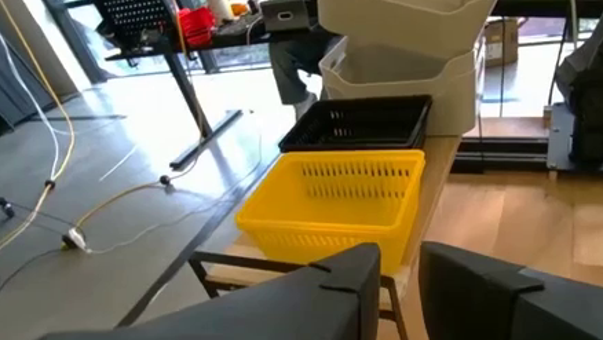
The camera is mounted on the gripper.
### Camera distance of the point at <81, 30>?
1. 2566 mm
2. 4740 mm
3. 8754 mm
2.

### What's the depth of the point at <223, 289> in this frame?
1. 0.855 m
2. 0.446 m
2.

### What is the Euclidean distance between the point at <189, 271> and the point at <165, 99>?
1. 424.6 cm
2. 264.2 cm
2.

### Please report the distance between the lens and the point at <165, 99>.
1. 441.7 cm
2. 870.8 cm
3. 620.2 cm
1.

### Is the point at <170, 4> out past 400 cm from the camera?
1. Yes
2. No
2.

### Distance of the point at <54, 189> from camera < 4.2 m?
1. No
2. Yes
2.

